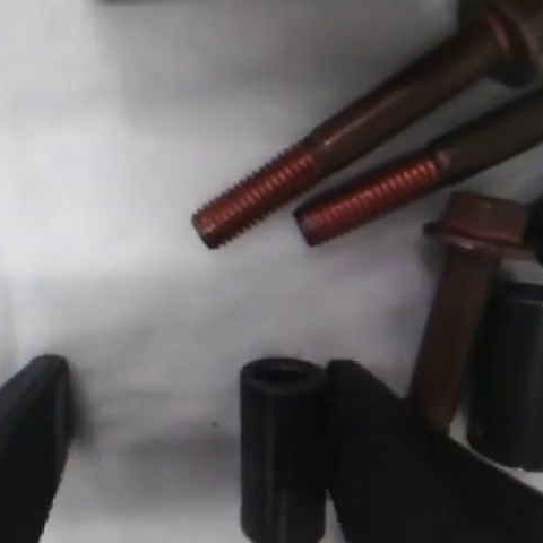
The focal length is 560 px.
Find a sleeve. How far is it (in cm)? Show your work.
Location: (282, 446)
Edge pixels: (240, 450), (321, 450)
Apparent size = 321 - 240 = 81 px
True size: about 1.7 cm
Depth = focal length * true size / apparent size = 560 * 1.7 / 81 = 11.8 cm
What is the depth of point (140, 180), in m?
0.117
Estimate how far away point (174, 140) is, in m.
0.116
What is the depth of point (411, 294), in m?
0.121
